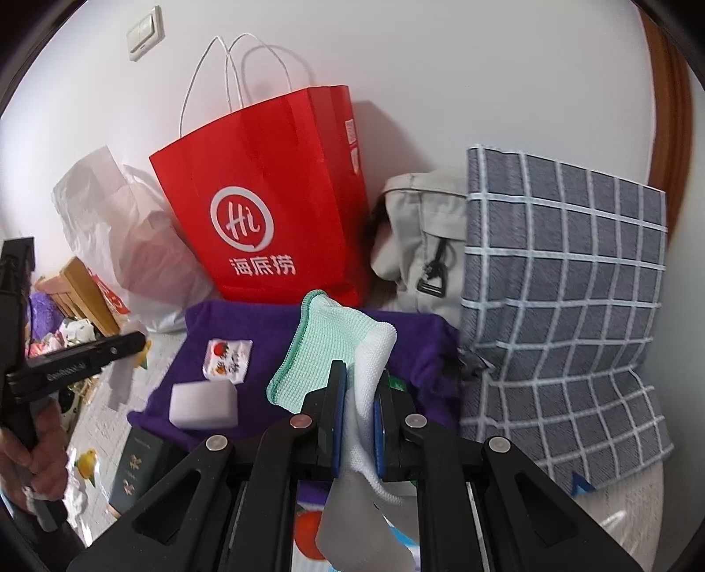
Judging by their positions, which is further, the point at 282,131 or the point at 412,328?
the point at 412,328

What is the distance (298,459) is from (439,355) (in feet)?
0.688

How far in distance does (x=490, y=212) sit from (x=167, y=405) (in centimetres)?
39.6

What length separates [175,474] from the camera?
0.048 meters

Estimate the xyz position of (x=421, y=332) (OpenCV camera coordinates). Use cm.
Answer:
(6.8, 3.6, 28.4)

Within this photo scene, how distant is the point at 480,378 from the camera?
213 millimetres

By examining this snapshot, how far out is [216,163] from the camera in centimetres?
22.7

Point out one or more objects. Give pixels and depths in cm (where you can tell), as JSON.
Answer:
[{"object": "dark green booklet", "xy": [137, 471]}, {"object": "checked grey cushion", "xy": [560, 308], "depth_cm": 19.2}, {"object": "small printed packet", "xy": [227, 361], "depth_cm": 31.3}, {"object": "mint-green cuff", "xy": [328, 357]}, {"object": "white sponge block", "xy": [203, 403], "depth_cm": 24.4}, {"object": "grey backpack", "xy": [419, 238], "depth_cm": 27.2}]

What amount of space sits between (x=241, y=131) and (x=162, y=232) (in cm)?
24.4

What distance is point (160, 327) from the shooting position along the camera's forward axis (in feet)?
1.176

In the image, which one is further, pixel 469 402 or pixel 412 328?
pixel 412 328

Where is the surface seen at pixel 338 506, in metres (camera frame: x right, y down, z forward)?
(-0.007, 0.074, 0.076)

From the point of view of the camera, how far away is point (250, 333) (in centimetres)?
34.2

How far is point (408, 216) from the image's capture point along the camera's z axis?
0.260 metres

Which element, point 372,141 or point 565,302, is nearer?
point 565,302

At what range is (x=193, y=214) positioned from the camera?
0.279 m

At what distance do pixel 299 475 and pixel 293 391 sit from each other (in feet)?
0.241

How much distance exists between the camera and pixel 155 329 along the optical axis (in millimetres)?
363
